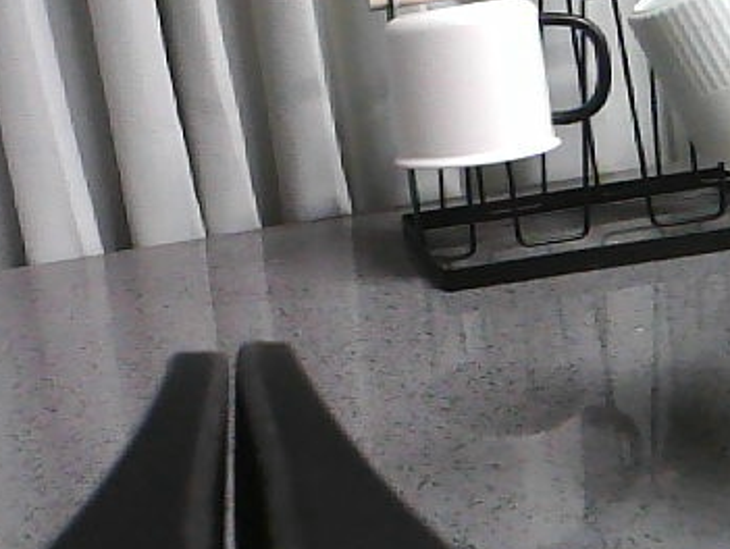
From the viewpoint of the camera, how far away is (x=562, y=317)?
0.560 meters

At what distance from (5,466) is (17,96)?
34.7 centimetres

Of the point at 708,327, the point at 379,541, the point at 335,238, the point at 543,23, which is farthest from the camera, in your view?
the point at 335,238

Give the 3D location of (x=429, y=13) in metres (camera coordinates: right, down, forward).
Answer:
(0.037, -0.146, 0.568)

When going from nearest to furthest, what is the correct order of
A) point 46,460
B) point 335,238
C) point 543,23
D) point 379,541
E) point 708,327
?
point 379,541 → point 46,460 → point 708,327 → point 543,23 → point 335,238

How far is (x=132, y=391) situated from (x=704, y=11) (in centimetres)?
37.1

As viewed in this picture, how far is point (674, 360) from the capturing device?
1.637 ft

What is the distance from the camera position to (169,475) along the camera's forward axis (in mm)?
88

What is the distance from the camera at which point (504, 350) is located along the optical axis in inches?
20.78

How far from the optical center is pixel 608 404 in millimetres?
463

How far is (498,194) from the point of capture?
72.2 cm

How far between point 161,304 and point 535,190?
0.276 m

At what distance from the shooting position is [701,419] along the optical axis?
444mm

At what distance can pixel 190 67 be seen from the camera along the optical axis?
2.421 ft

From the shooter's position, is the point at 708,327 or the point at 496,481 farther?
the point at 708,327

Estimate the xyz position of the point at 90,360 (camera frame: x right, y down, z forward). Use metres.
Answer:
(-0.153, 0.049, 0.566)

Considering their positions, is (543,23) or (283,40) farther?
(283,40)

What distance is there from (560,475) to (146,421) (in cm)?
33.3

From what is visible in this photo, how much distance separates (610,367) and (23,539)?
0.271 metres

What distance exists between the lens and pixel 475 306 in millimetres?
586

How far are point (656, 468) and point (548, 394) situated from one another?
74 millimetres

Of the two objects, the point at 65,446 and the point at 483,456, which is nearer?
the point at 483,456

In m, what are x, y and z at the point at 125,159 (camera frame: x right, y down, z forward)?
(-0.180, -0.086, 0.752)
